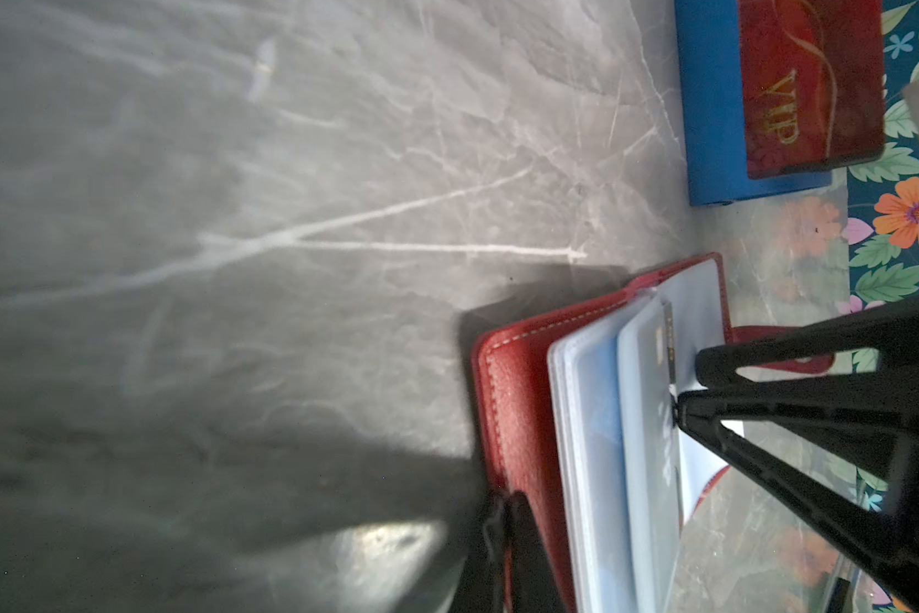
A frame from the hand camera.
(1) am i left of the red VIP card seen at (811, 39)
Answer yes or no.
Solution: yes
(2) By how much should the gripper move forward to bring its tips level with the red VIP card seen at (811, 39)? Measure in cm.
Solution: about 12.2 centimeters
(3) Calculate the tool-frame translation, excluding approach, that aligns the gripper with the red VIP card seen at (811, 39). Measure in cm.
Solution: right: 12.5 centimeters, up: 10.9 centimeters
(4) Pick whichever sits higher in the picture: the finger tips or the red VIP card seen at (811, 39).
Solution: the red VIP card seen at (811, 39)
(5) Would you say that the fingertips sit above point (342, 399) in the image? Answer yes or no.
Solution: no
